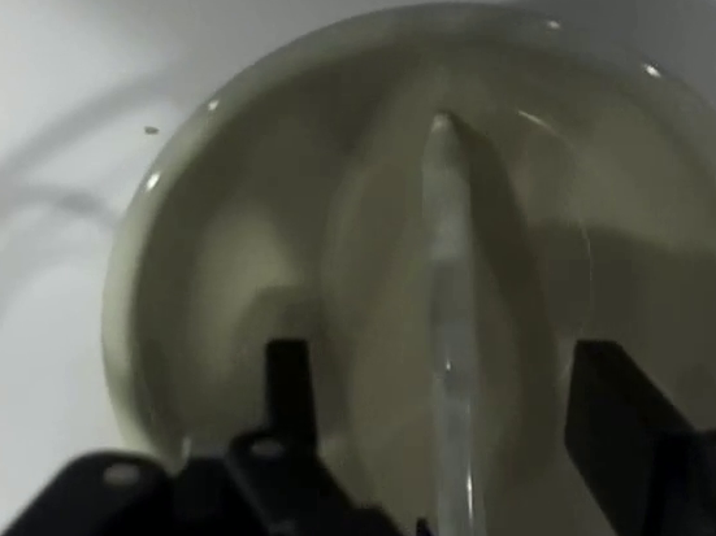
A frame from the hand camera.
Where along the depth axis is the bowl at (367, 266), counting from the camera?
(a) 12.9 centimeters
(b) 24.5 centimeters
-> b
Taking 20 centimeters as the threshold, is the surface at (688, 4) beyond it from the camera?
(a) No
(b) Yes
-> b
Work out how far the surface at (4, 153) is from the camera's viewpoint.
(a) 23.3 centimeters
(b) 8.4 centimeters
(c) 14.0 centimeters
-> a
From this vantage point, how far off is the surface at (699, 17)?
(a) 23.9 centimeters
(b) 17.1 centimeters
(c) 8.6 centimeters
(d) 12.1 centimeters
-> a
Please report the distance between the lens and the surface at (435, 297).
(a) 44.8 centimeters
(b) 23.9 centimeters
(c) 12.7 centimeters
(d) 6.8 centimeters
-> b
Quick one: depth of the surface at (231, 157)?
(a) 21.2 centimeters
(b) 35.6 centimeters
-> a
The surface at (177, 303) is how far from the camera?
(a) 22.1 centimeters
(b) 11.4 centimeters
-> a
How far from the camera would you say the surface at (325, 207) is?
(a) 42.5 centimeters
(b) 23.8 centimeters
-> b
